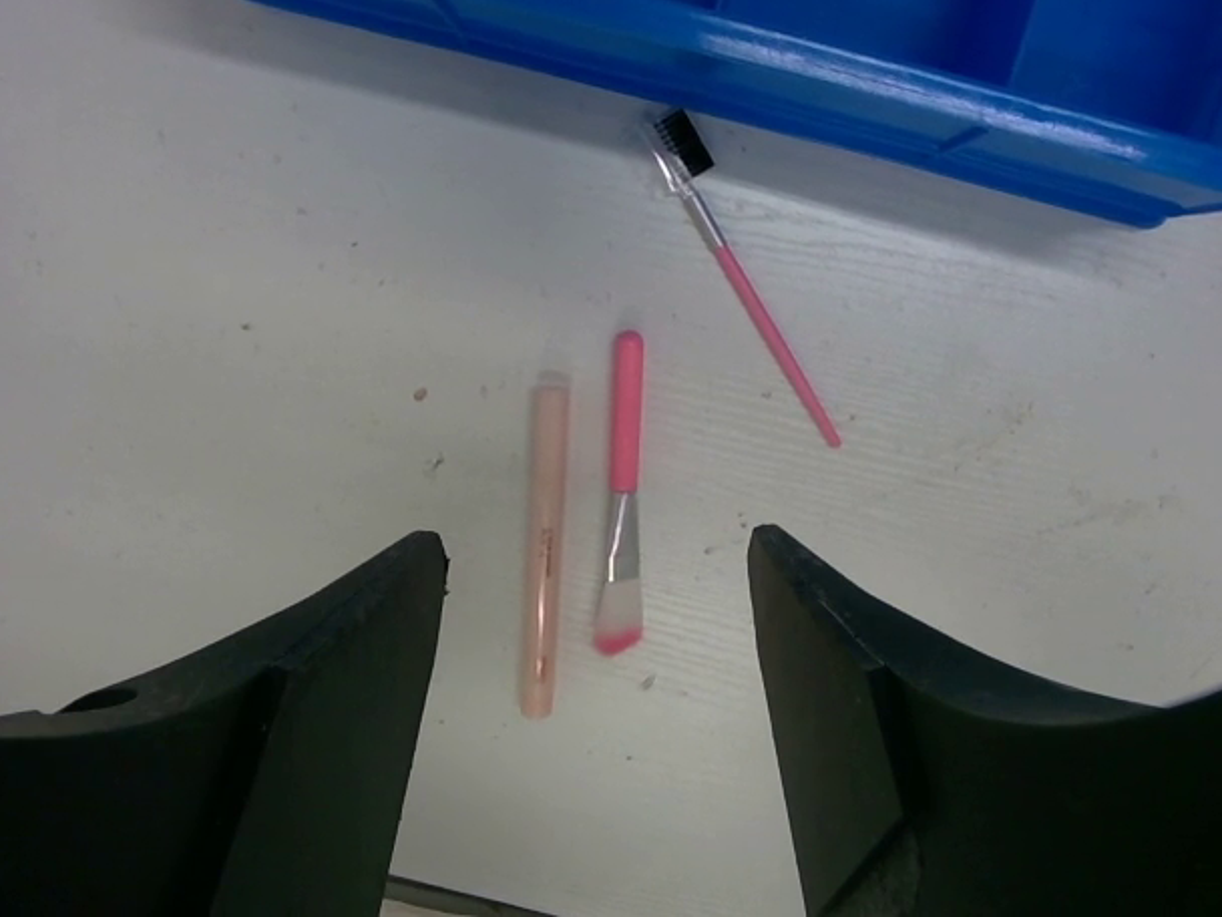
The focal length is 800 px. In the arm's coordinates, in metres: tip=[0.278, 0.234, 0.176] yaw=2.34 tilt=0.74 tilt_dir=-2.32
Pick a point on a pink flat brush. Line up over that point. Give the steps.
Pink flat brush: at (622, 485)
Going straight down, the gripper lands at: (630, 439)
Gap right in the picture ~ -0.004 m
Gap up in the picture ~ -0.017 m
Picture right, in the arm's axes = (cos(yaw), sin(yaw)) = (cos(2.34), sin(2.34)) = (-0.696, 0.718)
Picture up, in the arm's axes = (-sin(yaw), cos(yaw)) = (-0.718, -0.696)
Move = gap right * picture right + gap up * picture up = -0.004 * (-0.696, 0.718) + (-0.017) * (-0.718, -0.696) = (0.015, 0.009) m
New position = tip + move = (0.278, 0.234) + (0.015, 0.009) = (0.293, 0.243) m
Distance to move = sqrt(0.015**2 + 0.009**2) = 0.017 m
Lined up before moving (within 0.02 m)? 0.017 < 0.02, so yes
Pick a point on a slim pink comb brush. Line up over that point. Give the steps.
Slim pink comb brush: at (750, 304)
Going straight down, the gripper lands at: (630, 439)
Gap right in the picture ~ 0.043 m
Gap up in the picture ~ 0.049 m
Picture right, in the arm's axes = (cos(yaw), sin(yaw)) = (cos(2.34), sin(2.34)) = (-0.696, 0.718)
Picture up, in the arm's axes = (-sin(yaw), cos(yaw)) = (-0.718, -0.696)
Move = gap right * picture right + gap up * picture up = 0.043 * (-0.696, 0.718) + 0.049 * (-0.718, -0.696) = (-0.065, -0.003) m
New position = tip + move = (0.278, 0.234) + (-0.065, -0.003) = (0.213, 0.231) m
Distance to move = sqrt((-0.065)**2 + (-0.003)**2) = 0.065 m
Lined up before moving (within 0.02 m)? 0.065 >= 0.02, so no
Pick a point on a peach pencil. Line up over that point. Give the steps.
Peach pencil: at (545, 545)
Going straight down, the gripper lands at: (630, 439)
Gap right in the picture ~ -0.034 m
Gap up in the picture ~ -0.041 m
Picture right, in the arm's axes = (cos(yaw), sin(yaw)) = (cos(2.34), sin(2.34)) = (-0.696, 0.718)
Picture up, in the arm's axes = (-sin(yaw), cos(yaw)) = (-0.718, -0.696)
Move = gap right * picture right + gap up * picture up = -0.034 * (-0.696, 0.718) + (-0.041) * (-0.718, -0.696) = (0.053, 0.004) m
New position = tip + move = (0.278, 0.234) + (0.053, 0.004) = (0.331, 0.238) m
Distance to move = sqrt(0.053**2 + 0.004**2) = 0.053 m
Lined up before moving (within 0.02 m)? 0.053 >= 0.02, so no
